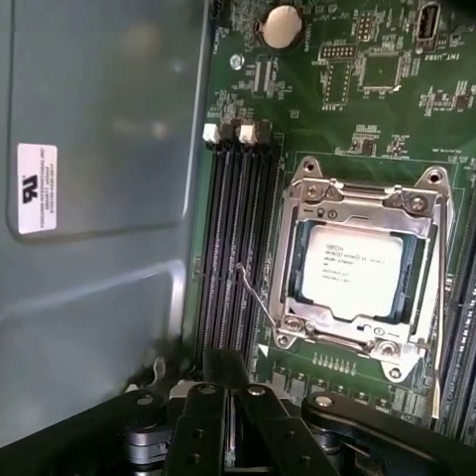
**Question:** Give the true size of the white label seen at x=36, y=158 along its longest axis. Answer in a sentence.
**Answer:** The longest measurement of the white label seen at x=36, y=158 is around 3.0 centimeters.

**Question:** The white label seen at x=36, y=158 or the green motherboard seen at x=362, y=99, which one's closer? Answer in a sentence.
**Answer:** For the green motherboard seen at x=362, y=99 versus the white label seen at x=36, y=158, closer to the camera is the white label.

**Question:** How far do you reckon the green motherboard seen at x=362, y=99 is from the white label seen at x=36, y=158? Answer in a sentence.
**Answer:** Measured in 3D, the distance from the green motherboard seen at x=362, y=99 to the white label seen at x=36, y=158 is 14.7 centimeters.

